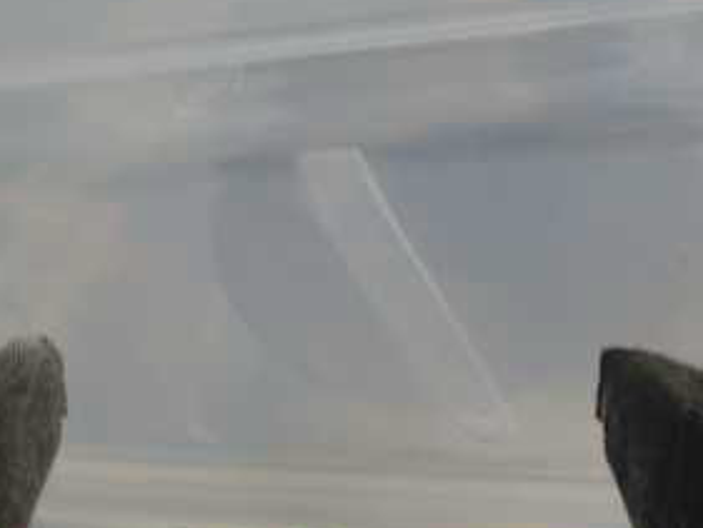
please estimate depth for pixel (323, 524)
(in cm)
29.4 cm
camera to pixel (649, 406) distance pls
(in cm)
14.9 cm
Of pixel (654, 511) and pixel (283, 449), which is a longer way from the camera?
Pixel (283, 449)
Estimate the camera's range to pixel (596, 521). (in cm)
28.1 cm
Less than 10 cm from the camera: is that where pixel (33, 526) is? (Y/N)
N
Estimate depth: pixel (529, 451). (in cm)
28.3 cm
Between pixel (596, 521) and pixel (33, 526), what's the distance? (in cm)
9.8 cm
